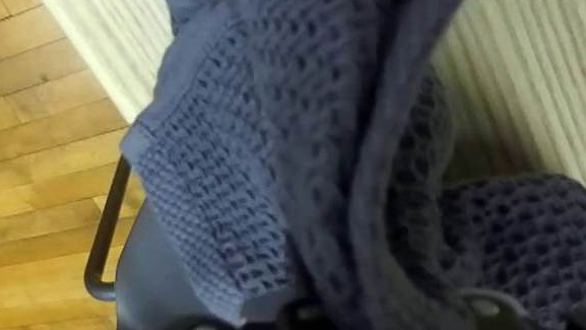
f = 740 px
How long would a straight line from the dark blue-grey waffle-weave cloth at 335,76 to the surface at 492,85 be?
121 mm.
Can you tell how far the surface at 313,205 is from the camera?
123 mm.
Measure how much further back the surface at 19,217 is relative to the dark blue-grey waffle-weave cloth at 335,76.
1265 mm.
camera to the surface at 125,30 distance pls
248 mm.
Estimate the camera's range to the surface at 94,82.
1172 mm.
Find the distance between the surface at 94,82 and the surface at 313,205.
1106 mm.
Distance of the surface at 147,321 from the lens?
757 mm.
